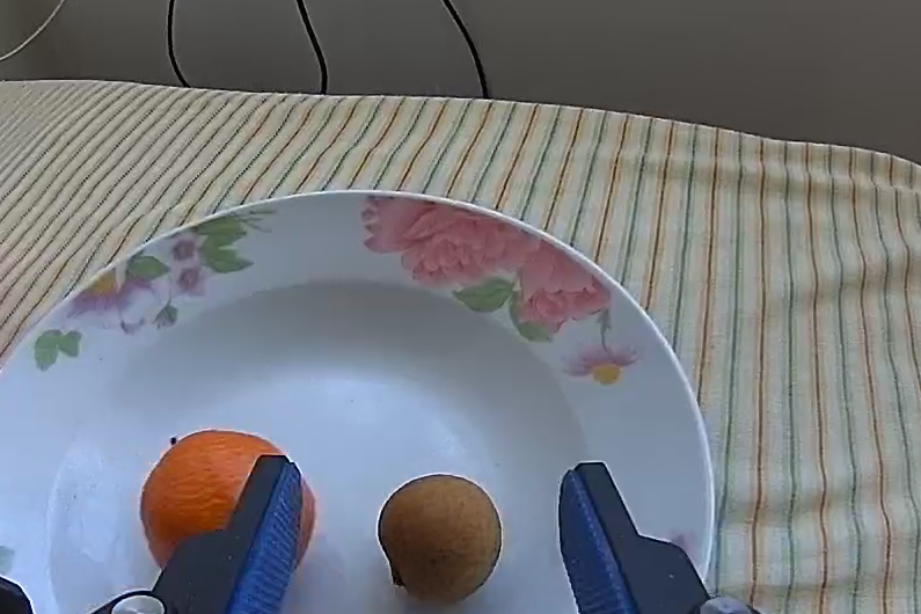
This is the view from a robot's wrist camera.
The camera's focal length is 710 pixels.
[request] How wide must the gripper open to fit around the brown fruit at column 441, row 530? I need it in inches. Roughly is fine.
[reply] 1 in, roughly.
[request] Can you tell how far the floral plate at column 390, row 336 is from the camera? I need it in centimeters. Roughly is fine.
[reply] Its depth is about 19 cm.
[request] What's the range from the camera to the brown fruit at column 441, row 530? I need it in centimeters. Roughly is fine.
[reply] I'd estimate 13 cm.
